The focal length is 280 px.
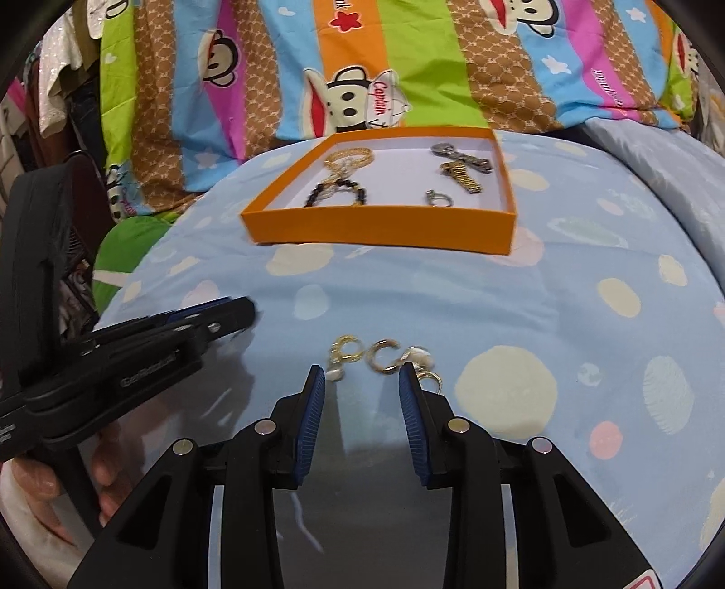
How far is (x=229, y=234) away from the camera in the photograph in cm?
26.5

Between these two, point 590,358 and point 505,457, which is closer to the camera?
point 505,457

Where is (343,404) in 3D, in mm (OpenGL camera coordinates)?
(-10, -47, -126)

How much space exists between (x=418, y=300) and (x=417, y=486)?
98mm

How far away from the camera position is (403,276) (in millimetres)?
170

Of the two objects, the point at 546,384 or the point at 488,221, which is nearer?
the point at 546,384

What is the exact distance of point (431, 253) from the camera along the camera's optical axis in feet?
0.581

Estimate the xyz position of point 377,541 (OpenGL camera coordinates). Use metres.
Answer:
(0.005, -0.094, -0.082)

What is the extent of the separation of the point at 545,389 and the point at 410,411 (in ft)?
0.223

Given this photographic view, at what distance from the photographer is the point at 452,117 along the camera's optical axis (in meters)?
0.408

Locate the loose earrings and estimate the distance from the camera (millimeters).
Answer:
(381, 355), 139 millimeters

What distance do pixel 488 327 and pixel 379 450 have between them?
8.1cm

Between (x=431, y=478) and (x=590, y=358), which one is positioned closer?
(x=431, y=478)

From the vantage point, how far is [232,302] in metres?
0.152

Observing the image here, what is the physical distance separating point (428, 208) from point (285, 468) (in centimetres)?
15.0

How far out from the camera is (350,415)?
122 millimetres

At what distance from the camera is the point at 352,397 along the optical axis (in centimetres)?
12.7

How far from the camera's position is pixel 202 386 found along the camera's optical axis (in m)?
0.148
